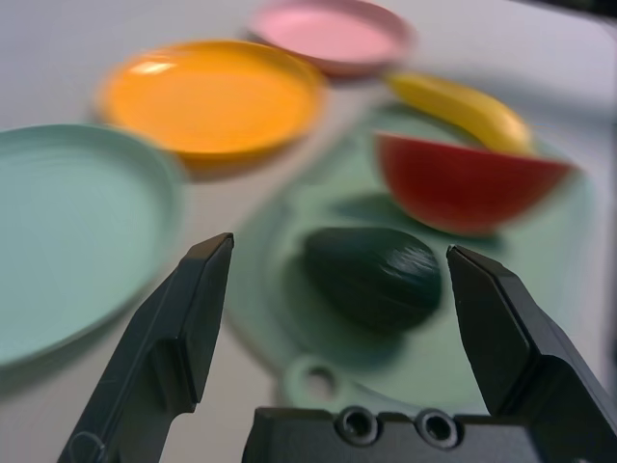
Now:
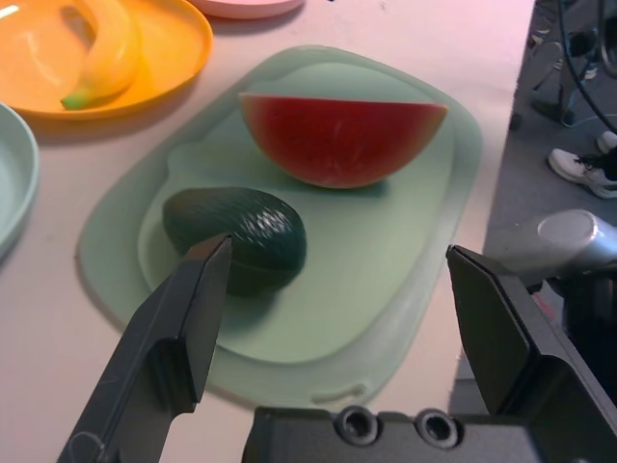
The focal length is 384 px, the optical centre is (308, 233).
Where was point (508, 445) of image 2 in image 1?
on the gripper
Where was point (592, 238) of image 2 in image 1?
out of view
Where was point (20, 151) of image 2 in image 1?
[160, 187]
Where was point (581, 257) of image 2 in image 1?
out of view
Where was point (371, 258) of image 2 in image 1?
hidden
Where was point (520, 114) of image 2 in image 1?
hidden
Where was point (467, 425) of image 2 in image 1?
on the gripper
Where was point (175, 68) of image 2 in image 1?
[289, 117]
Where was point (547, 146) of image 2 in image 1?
out of view
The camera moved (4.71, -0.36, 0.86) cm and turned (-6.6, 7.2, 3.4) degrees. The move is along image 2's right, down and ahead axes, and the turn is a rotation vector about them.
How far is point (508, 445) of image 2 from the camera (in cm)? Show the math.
Match in image 1: it moves with the camera, so can't triangulate
Estimated depth ~ 5.7 cm
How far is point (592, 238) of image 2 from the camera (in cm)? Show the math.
Match in image 1: out of view, so can't triangulate
Estimated depth ~ 43.6 cm
